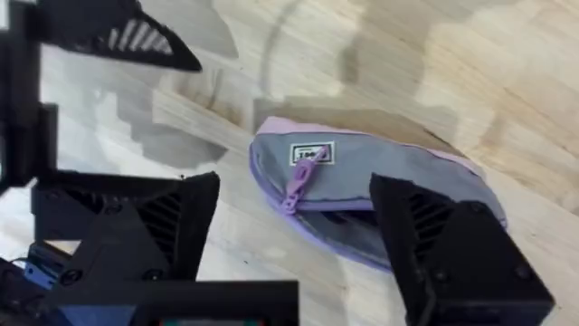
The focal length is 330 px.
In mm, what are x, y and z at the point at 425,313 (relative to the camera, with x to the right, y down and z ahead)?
(42, 49, 104)

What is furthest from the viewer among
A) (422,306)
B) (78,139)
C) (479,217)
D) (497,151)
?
(78,139)

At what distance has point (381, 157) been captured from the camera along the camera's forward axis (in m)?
0.279

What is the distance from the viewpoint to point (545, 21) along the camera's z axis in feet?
0.878

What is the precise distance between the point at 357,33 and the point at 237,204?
0.222m

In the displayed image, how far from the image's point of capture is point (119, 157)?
384mm

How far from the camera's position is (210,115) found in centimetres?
34.7

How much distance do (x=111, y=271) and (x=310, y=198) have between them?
0.563 ft

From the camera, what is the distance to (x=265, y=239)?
1.284ft

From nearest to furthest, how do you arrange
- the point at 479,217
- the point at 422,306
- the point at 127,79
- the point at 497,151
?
the point at 422,306 < the point at 479,217 < the point at 497,151 < the point at 127,79

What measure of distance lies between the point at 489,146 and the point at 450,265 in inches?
9.61

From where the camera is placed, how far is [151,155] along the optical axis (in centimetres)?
37.6

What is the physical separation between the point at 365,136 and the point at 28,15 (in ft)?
0.810

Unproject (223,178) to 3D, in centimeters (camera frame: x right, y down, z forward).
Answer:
(-7.8, 2.3, 37.1)

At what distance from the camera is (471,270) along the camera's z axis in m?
0.108

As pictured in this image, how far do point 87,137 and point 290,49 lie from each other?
25.8cm

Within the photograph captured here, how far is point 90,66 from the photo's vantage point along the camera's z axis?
34.9 cm

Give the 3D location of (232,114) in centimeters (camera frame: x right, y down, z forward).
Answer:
(-6.4, -4.5, 34.2)

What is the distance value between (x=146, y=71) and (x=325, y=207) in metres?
0.233

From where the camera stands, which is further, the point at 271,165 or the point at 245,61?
the point at 245,61

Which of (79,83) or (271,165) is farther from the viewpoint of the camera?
(79,83)

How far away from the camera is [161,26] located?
9.00 inches

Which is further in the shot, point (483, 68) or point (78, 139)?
point (78, 139)
